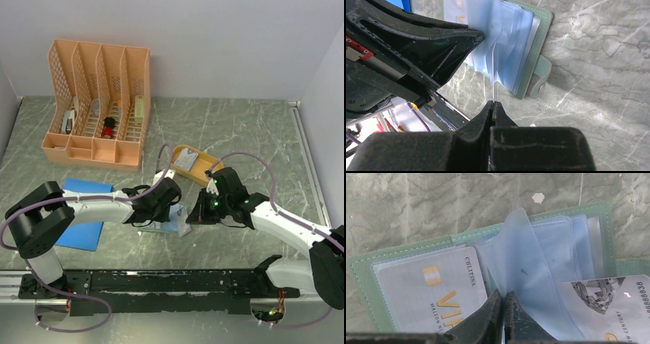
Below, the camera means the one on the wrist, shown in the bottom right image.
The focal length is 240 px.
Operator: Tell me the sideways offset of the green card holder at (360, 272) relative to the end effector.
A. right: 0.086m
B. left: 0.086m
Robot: B.
